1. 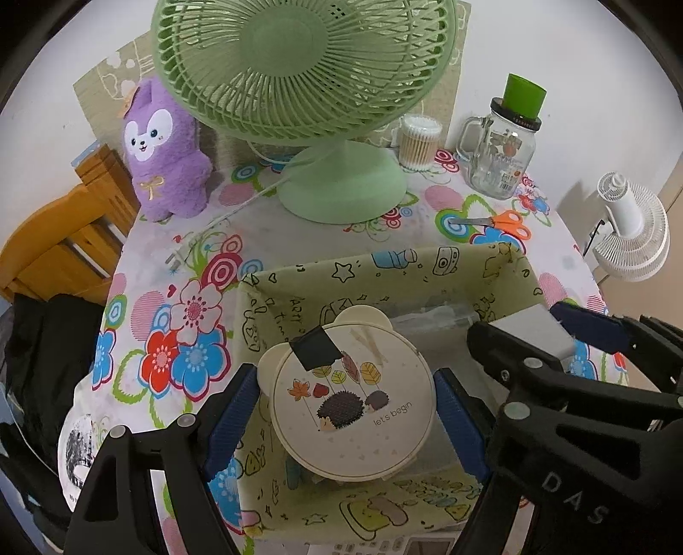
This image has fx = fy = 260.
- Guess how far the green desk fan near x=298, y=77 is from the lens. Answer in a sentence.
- Seen from the camera, the green desk fan near x=298, y=77 lies at a depth of 11.7 cm.
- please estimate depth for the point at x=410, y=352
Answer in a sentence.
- The camera sees the point at x=410, y=352 at a depth of 11.4 cm.
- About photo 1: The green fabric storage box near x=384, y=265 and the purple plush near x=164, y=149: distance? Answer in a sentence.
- In the real scene, the green fabric storage box near x=384, y=265 and the purple plush near x=164, y=149 are separated by 30.6 cm, point to point.
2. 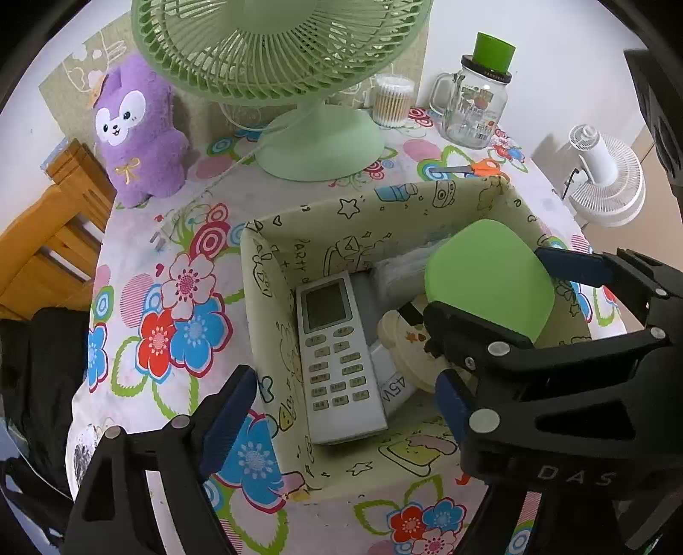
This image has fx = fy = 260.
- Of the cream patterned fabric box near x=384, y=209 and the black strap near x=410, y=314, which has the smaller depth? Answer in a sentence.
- Depth-wise, of the cream patterned fabric box near x=384, y=209 and the black strap near x=410, y=314, the nearer is the cream patterned fabric box.
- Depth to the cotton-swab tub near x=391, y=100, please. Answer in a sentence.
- Relative to the camera, the cotton-swab tub near x=391, y=100 sits at a depth of 28.6 cm.
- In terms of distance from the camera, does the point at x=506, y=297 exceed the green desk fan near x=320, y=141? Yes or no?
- No.
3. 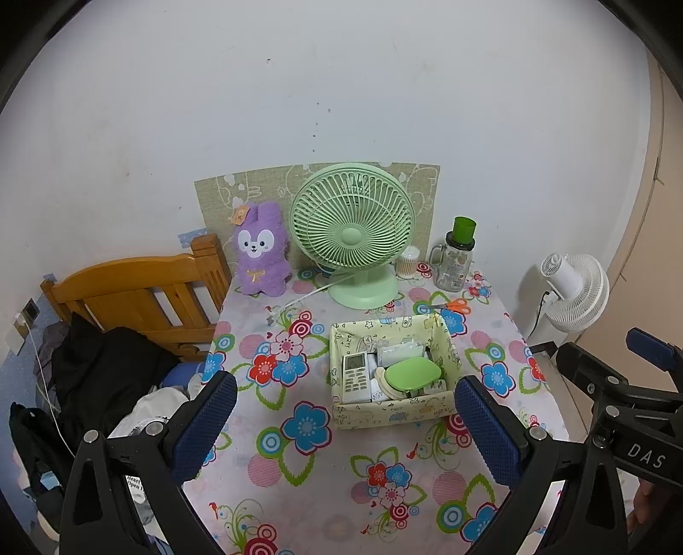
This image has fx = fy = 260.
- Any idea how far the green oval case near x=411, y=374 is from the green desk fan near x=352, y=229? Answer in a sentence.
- The green oval case near x=411, y=374 and the green desk fan near x=352, y=229 sit about 25.2 cm from each other.
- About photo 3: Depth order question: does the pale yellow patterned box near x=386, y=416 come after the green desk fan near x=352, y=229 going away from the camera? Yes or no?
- No.
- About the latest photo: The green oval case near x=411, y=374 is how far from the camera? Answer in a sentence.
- The distance from the camera to the green oval case near x=411, y=374 is 40.3 cm.
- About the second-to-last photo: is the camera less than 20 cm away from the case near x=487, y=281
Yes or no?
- Yes.
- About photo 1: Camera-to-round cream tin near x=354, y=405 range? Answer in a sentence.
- Seen from the camera, the round cream tin near x=354, y=405 lies at a depth of 10.4 cm.
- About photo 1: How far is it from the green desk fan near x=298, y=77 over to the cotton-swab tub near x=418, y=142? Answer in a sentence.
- The green desk fan near x=298, y=77 and the cotton-swab tub near x=418, y=142 are 24.1 cm apart.
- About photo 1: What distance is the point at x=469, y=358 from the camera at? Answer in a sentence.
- The point at x=469, y=358 sits 20.9 cm from the camera.
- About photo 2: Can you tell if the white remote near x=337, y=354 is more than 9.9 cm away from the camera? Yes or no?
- Yes.
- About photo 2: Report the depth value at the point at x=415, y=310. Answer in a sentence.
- From the look of it, the point at x=415, y=310 is 18.8 cm from the camera.
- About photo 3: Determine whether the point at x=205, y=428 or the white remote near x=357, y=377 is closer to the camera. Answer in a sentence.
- Looking at the point at x=205, y=428 and the white remote near x=357, y=377, what sits nearer the lens is the point at x=205, y=428.
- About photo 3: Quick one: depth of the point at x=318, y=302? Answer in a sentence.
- The distance between the lens and the point at x=318, y=302 is 61.5 cm.
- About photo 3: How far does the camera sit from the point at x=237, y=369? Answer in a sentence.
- The depth at the point at x=237, y=369 is 47.6 cm.
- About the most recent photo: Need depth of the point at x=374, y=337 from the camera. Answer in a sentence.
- The distance between the lens and the point at x=374, y=337 is 44.9 cm.
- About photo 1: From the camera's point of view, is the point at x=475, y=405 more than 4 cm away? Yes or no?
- Yes.
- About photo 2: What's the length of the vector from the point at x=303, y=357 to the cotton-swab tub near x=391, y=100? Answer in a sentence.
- Measured point to point, the point at x=303, y=357 and the cotton-swab tub near x=391, y=100 are 35.0 cm apart.
